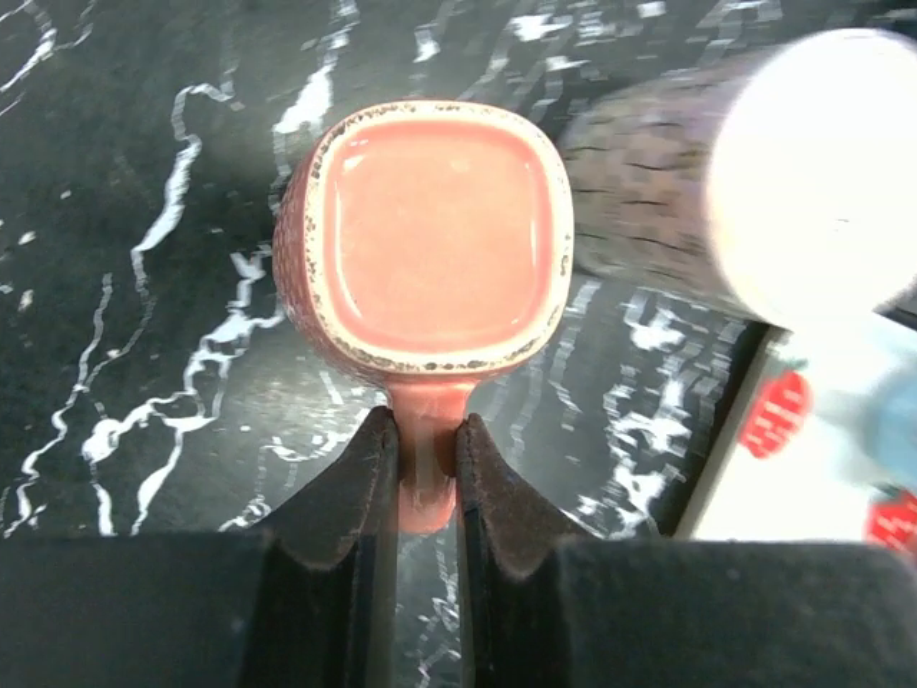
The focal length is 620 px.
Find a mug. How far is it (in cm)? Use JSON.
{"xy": [771, 168], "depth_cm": 17.1}
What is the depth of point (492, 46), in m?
0.256
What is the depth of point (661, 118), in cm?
20.0
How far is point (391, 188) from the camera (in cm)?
11.1
